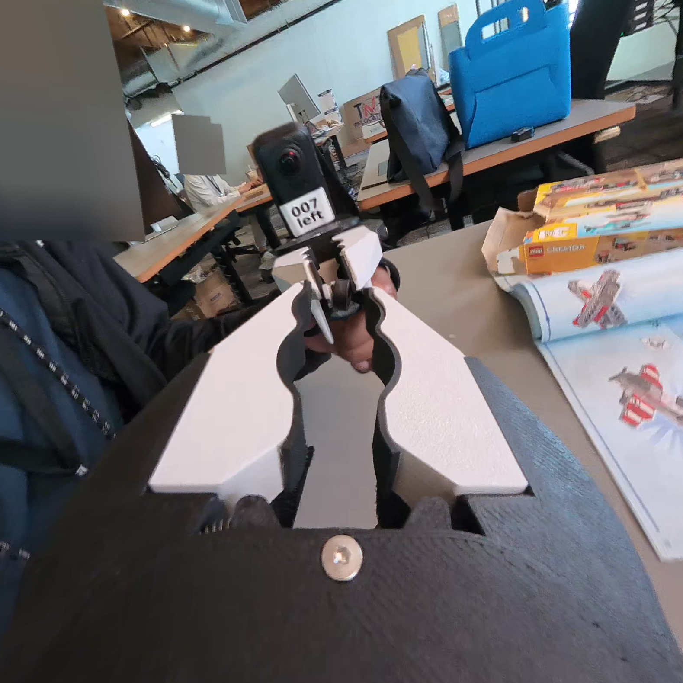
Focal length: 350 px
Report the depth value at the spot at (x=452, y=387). 3.4 in
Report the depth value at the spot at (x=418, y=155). 38.6 in
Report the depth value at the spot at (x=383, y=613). 1.9 in
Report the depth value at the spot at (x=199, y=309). 107.6 in
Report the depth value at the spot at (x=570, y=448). 10.2 in
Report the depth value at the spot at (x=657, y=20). 70.3 in
